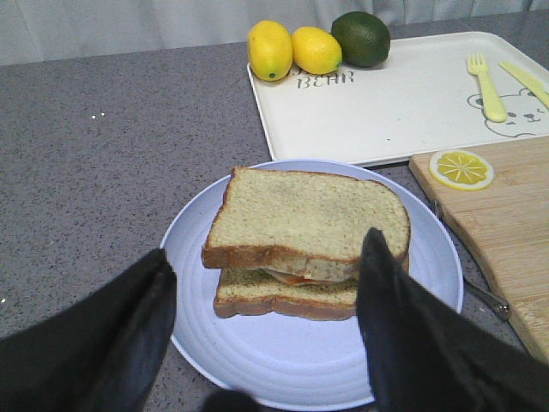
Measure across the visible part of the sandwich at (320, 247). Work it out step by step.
Actual size ≈ 13.9 cm
Edges: (206, 240), (408, 253)
Apparent size = √((408 - 206)² + (253 - 240)²) = 202 px
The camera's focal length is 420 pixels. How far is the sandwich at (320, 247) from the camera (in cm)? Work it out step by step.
Depth = focal length × actual size / apparent size = 420 × 13.9 / 202 = 28.9 cm
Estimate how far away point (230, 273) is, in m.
0.317
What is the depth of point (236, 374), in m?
0.273
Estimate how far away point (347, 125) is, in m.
0.493
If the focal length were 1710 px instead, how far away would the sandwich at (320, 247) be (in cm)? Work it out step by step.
Depth = focal length × actual size / apparent size = 1710 × 13.9 / 202 = 117.7 cm
